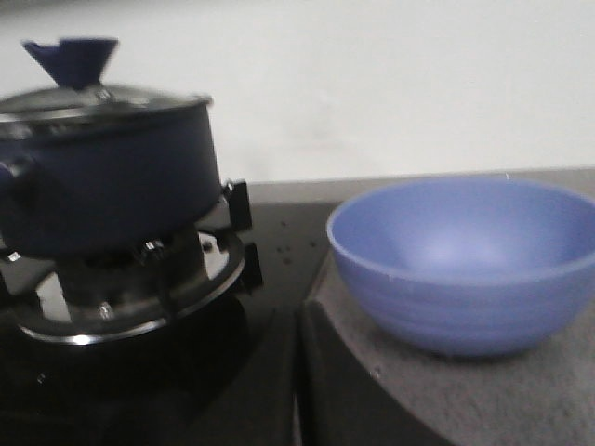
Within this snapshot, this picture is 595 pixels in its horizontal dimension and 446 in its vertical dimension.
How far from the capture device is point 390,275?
21.7 centimetres

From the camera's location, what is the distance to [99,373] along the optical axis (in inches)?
10.75

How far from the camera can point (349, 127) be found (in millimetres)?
578

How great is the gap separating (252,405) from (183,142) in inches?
10.04

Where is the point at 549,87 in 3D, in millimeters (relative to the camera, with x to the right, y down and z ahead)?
(278, -140, 513)

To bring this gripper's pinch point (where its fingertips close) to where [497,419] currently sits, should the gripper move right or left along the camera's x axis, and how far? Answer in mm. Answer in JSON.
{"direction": "right", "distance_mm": 90}

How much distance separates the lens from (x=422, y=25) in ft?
1.695

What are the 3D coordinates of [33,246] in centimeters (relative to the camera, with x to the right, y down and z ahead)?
(-16.9, 2.1, 29.0)

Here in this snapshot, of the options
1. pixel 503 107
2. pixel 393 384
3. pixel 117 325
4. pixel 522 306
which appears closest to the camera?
pixel 522 306

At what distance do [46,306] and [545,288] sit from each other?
1.079ft

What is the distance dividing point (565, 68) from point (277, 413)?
557mm

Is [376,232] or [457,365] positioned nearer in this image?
[457,365]

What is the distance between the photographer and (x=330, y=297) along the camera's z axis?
1.078 feet

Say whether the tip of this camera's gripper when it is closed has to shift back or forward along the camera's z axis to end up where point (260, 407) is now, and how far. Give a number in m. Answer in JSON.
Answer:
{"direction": "back", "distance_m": 0.047}

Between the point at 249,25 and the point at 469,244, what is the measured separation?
1.278 feet

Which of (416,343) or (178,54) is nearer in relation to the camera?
(416,343)

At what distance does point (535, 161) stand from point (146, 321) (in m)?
0.470

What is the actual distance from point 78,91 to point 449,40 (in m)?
0.394

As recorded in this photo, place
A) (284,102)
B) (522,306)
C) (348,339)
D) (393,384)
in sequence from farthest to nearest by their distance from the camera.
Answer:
(284,102) > (348,339) > (393,384) > (522,306)

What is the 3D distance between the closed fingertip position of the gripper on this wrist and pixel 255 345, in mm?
172

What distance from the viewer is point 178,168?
0.302 meters

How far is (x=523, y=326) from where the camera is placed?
21.4cm

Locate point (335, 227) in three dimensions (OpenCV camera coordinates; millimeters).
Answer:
(21, 8, 277)

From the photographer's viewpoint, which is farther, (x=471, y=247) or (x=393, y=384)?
(x=471, y=247)

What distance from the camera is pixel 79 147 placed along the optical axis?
0.865 feet

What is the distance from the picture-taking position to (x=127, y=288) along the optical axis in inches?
12.87

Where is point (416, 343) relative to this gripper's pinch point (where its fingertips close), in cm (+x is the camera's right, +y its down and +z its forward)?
(6.1, 3.8, 12.8)
